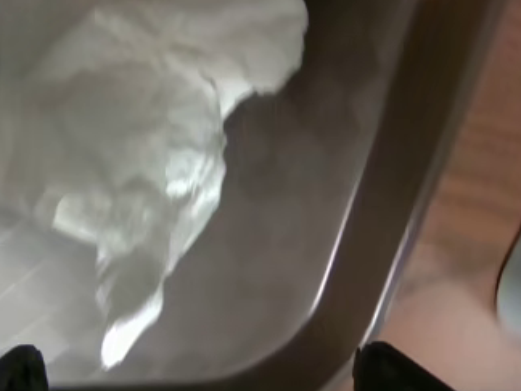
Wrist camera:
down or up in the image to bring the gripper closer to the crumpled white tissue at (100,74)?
Up
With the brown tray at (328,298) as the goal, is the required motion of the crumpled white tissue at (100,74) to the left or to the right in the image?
Right
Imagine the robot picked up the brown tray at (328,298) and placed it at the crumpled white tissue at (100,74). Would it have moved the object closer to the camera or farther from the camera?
Closer
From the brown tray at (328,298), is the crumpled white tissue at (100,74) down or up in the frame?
Up
